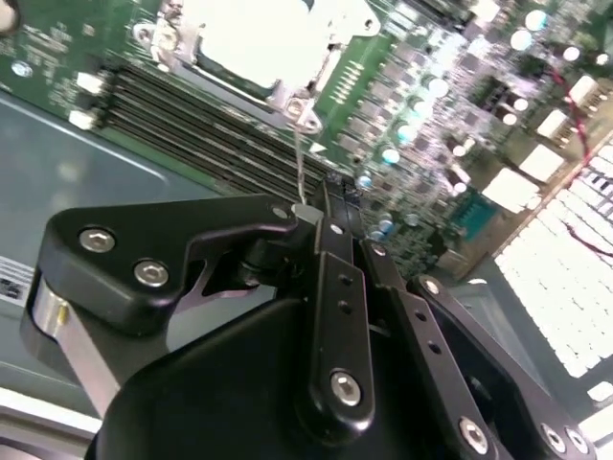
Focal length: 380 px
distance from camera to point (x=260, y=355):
70 millimetres
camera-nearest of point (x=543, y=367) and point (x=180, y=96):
point (x=543, y=367)
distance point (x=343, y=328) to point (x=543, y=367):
122 millimetres
